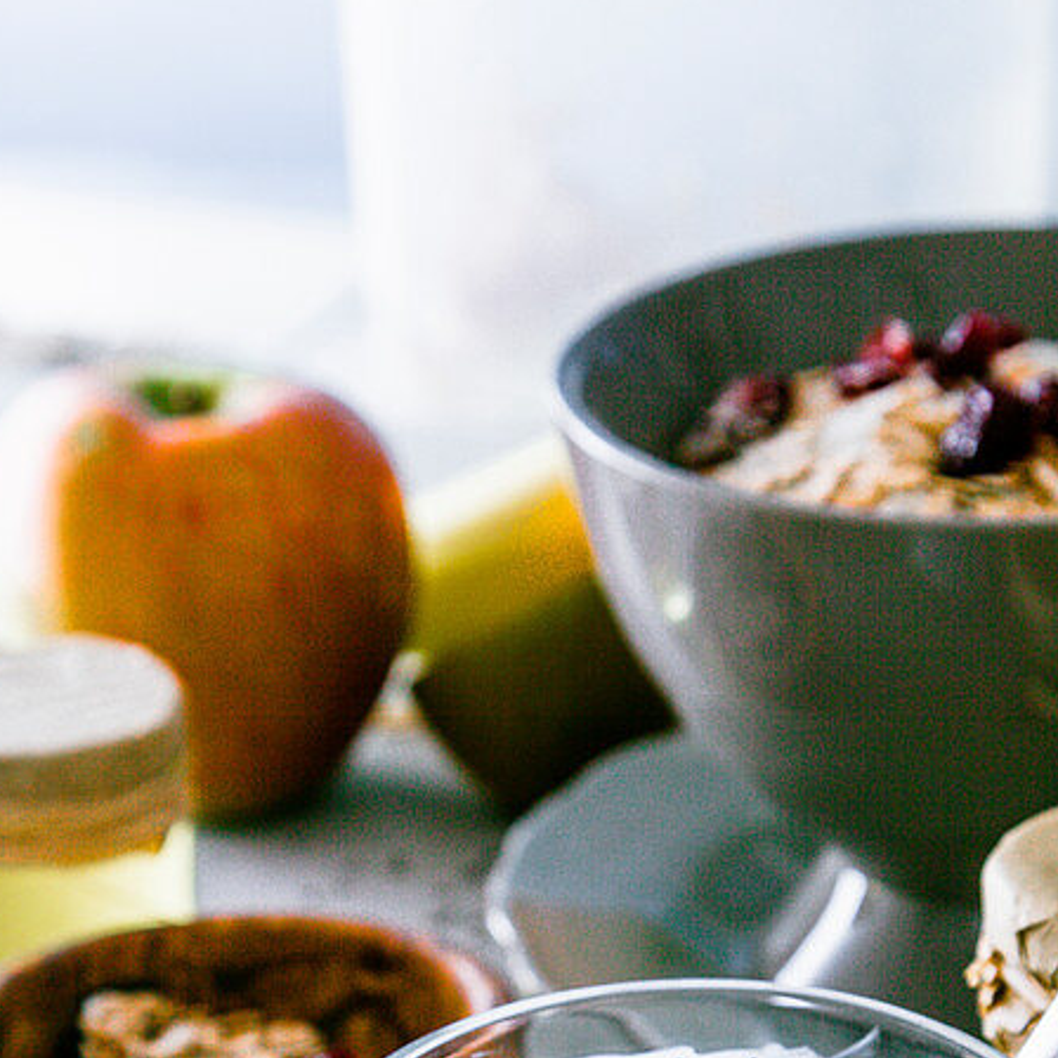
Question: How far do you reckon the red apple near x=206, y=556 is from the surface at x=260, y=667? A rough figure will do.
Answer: 2 centimeters

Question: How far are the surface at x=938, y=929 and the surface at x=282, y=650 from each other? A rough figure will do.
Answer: 16 centimeters

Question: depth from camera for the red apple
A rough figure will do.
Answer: 77 centimeters

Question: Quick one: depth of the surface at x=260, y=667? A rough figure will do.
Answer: 78 centimeters

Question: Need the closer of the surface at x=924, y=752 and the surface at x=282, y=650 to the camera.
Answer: The surface at x=924, y=752

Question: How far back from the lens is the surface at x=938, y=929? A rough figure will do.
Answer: 68 centimeters

